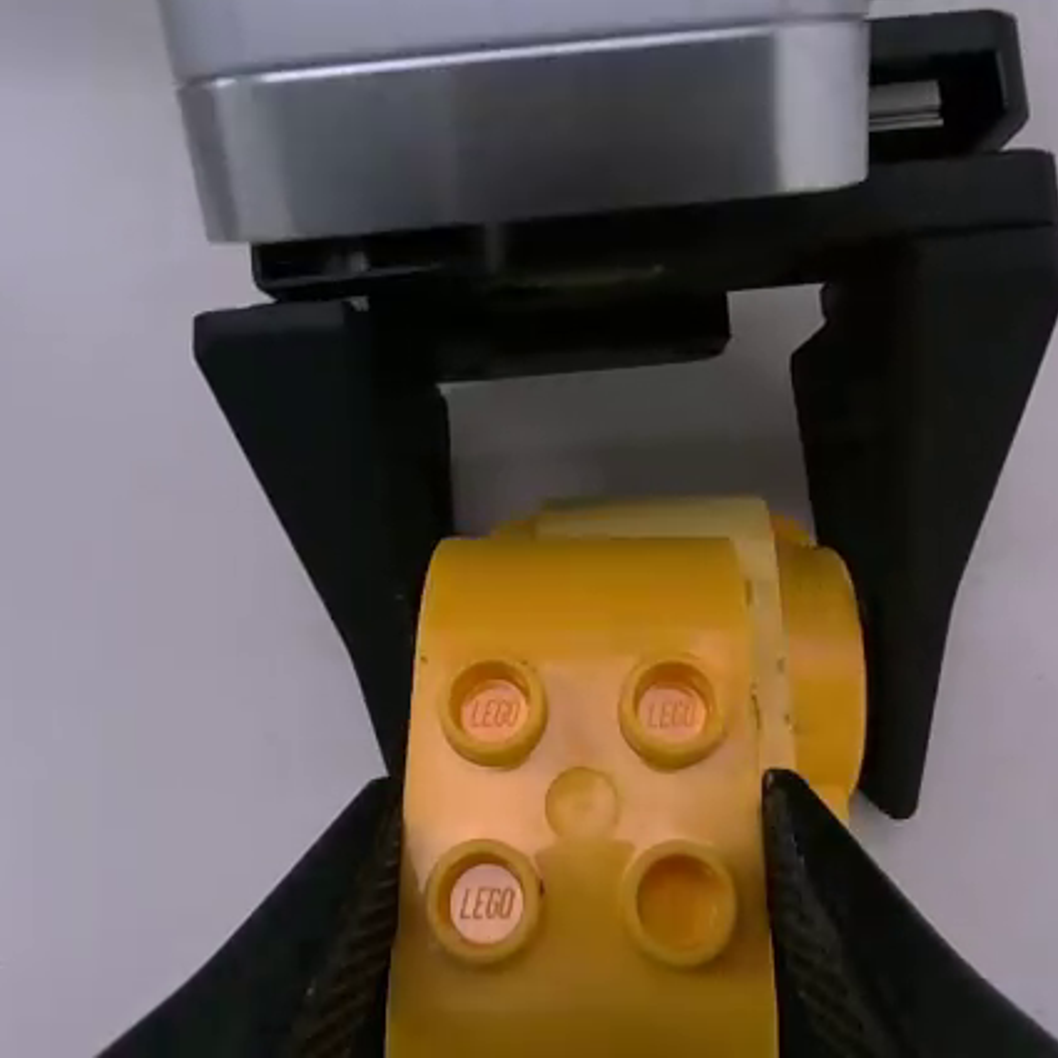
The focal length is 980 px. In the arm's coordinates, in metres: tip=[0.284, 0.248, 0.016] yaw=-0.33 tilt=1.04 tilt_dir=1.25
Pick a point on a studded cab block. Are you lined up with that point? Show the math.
Studded cab block: at (583, 805)
Where the gripper would land if lowered vertically: (580, 830)
Gap right in the image ≈ 0.000 m
Gap up in the image ≈ -0.001 m
Image right, in the arm's axes = (cos(yaw), sin(yaw)) = (cos(-0.33), sin(-0.33)) = (0.946, -0.324)
Image up, in the arm's axes = (-sin(yaw), cos(yaw)) = (0.324, 0.946)
Move = gap right × image right + gap up × image up = 0.000 × (0.946, -0.324) + (-0.001) × (0.324, 0.946) = (0.000, -0.001) m
New position = tip + move = (0.284, 0.248) + (0.000, -0.001) = (0.284, 0.247) m
Length of the move = √(0.000² + (-0.001)²) = 0.001 m
Lined up (within 0.02 m)? 0.001 < 0.02, so yes
